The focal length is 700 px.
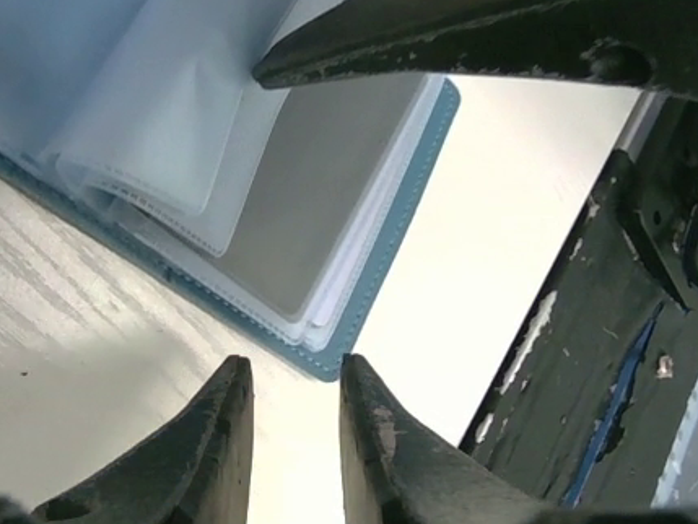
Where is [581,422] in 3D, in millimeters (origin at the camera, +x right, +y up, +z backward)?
(90, -63, -279)

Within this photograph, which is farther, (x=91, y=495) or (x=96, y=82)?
(x=96, y=82)

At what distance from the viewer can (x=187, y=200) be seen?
0.486 ft

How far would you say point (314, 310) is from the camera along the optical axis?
187 millimetres

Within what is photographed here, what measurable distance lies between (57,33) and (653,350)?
0.873 ft

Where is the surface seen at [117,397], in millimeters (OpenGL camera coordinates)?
(-53, -31, -158)

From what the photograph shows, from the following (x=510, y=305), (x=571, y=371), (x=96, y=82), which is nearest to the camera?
(x=96, y=82)

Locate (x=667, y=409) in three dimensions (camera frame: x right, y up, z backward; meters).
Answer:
(0.140, -0.065, -0.317)

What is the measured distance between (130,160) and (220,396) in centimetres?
5.2

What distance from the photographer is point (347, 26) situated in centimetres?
13.8

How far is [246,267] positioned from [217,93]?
0.043m

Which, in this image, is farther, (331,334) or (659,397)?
(659,397)

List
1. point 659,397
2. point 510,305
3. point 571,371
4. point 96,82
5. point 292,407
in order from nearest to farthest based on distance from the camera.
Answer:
point 96,82 → point 292,407 → point 510,305 → point 571,371 → point 659,397

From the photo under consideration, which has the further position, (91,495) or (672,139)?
(672,139)

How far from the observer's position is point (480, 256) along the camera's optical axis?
24.3cm

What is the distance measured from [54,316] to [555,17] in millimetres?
114

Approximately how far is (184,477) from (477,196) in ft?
0.584

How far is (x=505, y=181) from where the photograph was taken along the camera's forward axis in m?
0.252

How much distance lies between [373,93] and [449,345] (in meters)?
0.086

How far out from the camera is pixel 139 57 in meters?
0.142

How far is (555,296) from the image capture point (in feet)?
0.881

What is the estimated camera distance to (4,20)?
0.470ft

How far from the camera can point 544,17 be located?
0.109 meters
